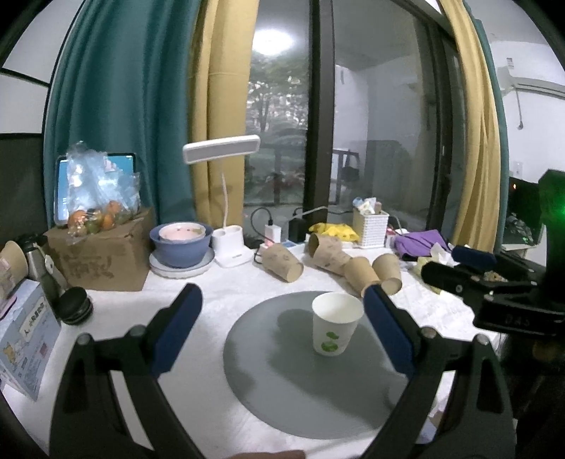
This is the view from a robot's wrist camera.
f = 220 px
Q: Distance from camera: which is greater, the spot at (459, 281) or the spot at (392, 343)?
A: The spot at (459, 281)
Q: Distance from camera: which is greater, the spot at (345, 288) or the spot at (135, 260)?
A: The spot at (345, 288)
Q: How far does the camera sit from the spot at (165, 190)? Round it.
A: 0.52 meters
